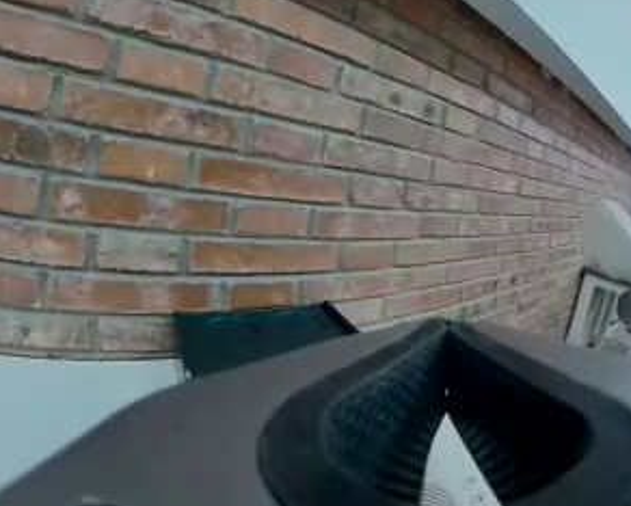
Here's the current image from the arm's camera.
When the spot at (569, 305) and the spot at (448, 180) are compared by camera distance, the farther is the spot at (569, 305).
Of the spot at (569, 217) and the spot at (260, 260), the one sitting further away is the spot at (569, 217).
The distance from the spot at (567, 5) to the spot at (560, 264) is 103.0 cm.
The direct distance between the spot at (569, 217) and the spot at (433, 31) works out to 100.4 cm.
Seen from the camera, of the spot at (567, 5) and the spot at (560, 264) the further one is the spot at (560, 264).
